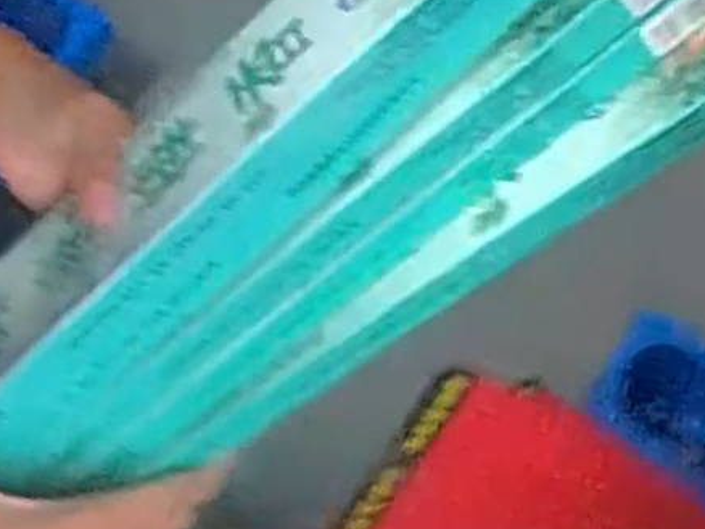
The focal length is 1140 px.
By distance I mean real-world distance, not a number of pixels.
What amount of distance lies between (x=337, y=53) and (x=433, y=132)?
4.0 cm

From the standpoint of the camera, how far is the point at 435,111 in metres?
0.375

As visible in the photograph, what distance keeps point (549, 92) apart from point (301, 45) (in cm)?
8.3

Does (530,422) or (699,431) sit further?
(699,431)

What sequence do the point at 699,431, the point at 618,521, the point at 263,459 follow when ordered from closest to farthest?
the point at 618,521 → the point at 263,459 → the point at 699,431

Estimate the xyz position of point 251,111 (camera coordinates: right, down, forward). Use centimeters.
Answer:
(-3.2, -5.0, 38.1)

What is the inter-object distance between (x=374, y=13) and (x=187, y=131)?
0.081 meters

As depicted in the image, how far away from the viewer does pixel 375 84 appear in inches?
14.58

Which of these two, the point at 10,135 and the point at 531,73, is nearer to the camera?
the point at 531,73

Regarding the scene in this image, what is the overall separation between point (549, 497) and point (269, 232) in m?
0.422

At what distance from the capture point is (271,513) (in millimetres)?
783

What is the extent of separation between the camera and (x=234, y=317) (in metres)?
0.411

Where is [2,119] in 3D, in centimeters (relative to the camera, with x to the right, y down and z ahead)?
(-13.3, -5.5, 45.8)

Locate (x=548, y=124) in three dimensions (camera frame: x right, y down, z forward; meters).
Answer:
(0.066, -0.047, 0.380)

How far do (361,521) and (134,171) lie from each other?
42.0 cm

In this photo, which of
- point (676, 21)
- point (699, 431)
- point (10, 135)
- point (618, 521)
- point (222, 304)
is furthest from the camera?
point (699, 431)

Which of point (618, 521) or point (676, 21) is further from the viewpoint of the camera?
point (618, 521)

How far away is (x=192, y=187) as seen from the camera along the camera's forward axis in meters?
0.388

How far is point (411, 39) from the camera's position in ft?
1.180

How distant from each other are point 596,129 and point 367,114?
0.078 meters

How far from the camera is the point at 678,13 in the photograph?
14.09 inches

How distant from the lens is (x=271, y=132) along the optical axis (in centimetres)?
37.1

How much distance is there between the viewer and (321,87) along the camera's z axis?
367 millimetres
